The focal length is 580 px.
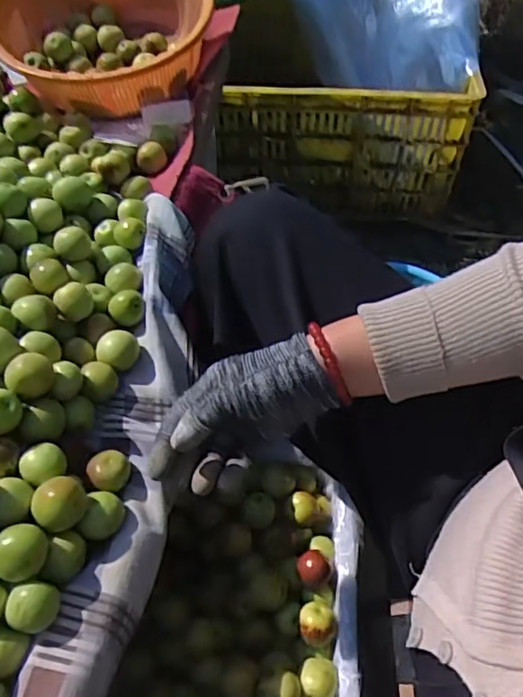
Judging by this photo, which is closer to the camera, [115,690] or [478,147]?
[115,690]

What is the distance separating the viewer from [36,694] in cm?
36.9

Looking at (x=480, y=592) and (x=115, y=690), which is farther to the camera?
(x=115, y=690)

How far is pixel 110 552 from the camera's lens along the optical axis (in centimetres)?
42.8

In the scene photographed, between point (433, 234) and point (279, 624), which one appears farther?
point (433, 234)

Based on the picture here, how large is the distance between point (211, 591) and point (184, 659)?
0.201 ft

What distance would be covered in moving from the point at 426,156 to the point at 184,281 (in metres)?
0.689

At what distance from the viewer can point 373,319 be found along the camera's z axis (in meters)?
0.392

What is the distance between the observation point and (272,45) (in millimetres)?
1273

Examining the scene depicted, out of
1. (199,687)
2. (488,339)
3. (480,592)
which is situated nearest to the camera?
(480,592)

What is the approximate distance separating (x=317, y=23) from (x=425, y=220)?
47.6cm

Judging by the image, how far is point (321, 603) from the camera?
0.545 m

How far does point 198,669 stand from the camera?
1.780 ft

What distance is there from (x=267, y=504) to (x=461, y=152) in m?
0.784

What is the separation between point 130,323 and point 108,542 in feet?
0.637

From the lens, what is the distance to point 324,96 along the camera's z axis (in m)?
0.992

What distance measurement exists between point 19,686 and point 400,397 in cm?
30.2

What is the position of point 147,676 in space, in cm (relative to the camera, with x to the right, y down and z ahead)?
(-9.9, 28.7, 52.7)

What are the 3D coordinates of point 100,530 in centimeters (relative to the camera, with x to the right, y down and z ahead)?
(-11.5, 13.0, 43.1)

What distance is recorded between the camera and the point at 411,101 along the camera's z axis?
980 millimetres

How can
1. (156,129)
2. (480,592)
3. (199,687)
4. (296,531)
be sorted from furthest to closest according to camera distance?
(156,129)
(296,531)
(199,687)
(480,592)

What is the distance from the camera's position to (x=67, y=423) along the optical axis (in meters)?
0.478

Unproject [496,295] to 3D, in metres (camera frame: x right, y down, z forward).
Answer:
(0.152, -0.035, 0.370)
